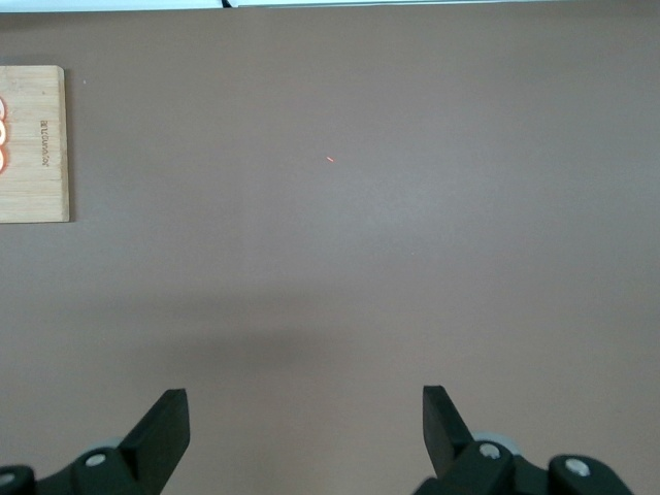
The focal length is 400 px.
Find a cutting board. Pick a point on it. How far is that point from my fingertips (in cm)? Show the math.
Where the fingertips would meet: pixel (306, 394), depth ≈ 16.4 cm
Cutting board: pixel (33, 116), depth ≈ 60.6 cm
Forward = object depth - fingertip depth = 60.6 - 16.4 = 44.2 cm
Right of the fingertips ≈ -44.8 cm
Down from the fingertips ≈ -26.4 cm
Total distance = √(forward² + right² + down²) = √(44.2² + (-44.8)² + (-26.4)²) = 68.2 cm
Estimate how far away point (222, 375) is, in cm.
63.5
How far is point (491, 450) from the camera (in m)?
0.104
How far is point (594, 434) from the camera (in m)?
0.637
